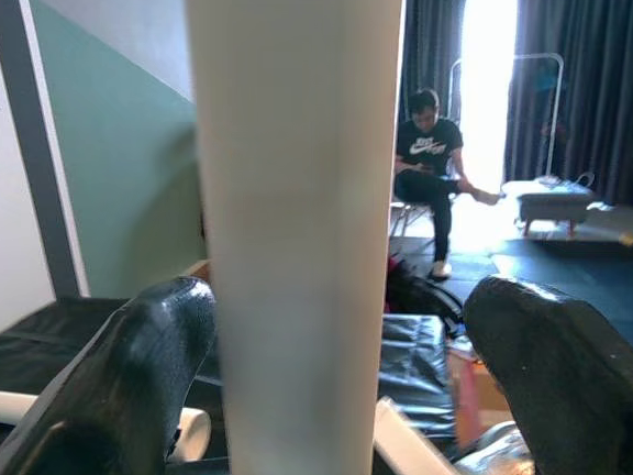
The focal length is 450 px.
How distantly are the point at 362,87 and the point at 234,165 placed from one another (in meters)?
0.023

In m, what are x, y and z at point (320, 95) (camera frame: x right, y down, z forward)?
(0.001, -0.021, 0.066)

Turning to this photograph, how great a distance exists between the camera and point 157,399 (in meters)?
0.068

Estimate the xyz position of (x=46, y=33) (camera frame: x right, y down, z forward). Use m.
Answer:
(-0.539, -0.408, 0.880)

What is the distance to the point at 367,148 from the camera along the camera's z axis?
0.233ft

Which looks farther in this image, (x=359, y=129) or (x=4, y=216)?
(x=4, y=216)

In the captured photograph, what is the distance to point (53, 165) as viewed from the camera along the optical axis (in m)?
0.884

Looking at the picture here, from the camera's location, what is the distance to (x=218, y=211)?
0.247 feet

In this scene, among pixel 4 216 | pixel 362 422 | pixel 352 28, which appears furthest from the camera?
pixel 4 216

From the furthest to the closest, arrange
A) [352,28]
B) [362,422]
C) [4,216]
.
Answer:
[4,216]
[362,422]
[352,28]

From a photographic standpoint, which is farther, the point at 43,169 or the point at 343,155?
the point at 43,169

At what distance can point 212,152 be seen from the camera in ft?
0.233

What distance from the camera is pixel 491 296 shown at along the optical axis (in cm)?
9.0

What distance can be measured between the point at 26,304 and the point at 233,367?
901mm

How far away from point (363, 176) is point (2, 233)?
2.961ft

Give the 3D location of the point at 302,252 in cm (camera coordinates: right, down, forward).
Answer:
(-0.2, 0.3, 7.3)

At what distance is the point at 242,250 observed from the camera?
0.248ft

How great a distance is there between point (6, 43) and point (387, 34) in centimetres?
97.6

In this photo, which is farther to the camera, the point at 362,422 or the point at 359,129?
the point at 362,422

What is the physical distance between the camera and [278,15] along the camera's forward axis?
0.062 metres

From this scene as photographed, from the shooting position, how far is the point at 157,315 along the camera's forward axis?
0.075 metres

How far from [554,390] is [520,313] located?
0.014 metres

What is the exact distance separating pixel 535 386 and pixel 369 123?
5.2 cm
